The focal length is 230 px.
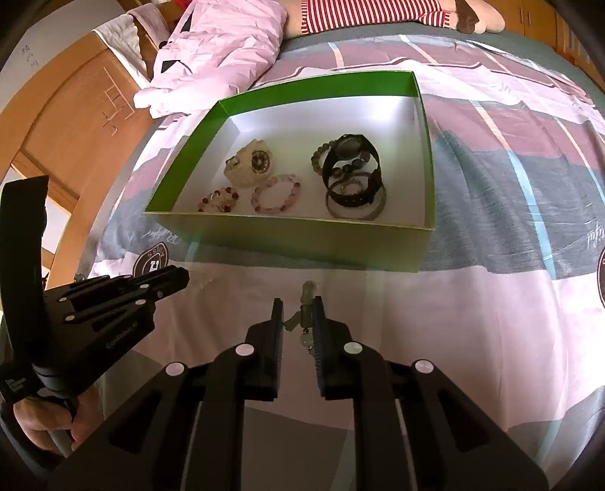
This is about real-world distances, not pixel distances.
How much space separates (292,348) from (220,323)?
0.08 metres

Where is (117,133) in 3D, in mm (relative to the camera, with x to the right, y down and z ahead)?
(-504, -315, 442)

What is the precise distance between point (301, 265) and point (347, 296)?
51 millimetres

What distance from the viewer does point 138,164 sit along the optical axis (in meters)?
0.49

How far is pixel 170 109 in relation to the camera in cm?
43.7

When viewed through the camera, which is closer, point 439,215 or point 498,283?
point 498,283

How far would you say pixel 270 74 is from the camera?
45.7 cm

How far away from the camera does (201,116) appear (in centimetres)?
45.5

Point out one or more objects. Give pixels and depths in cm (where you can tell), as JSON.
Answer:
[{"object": "green box", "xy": [302, 242], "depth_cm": 17.3}, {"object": "pale green bracelet", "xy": [306, 302]}]

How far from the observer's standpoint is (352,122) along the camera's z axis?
10.58 inches

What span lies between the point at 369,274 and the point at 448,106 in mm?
269

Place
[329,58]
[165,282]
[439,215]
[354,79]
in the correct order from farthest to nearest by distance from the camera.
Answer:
[329,58] → [354,79] → [439,215] → [165,282]

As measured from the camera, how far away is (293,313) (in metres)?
0.19

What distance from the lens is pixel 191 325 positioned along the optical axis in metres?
0.22

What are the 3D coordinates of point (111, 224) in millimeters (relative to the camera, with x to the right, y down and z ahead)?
(-432, -50, 407)

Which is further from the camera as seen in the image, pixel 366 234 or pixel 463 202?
pixel 463 202

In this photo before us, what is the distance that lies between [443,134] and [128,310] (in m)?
0.32

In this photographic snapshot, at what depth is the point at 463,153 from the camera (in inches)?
6.98
